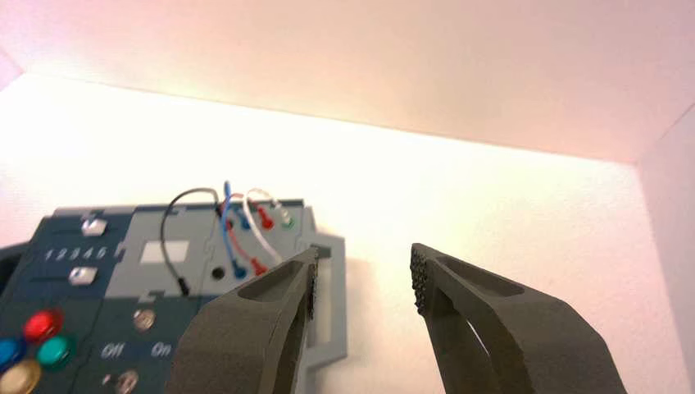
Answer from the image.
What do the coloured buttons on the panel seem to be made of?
They seem to be made of shiny plastic.
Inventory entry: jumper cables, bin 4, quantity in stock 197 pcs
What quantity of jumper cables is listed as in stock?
197 pcs
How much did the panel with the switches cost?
Can't tell from the photo
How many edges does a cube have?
12 edges
How far is the spot at (217,272) from where the picture was taken (cm)?
It's 35.5 centimetres away.
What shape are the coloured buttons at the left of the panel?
Round
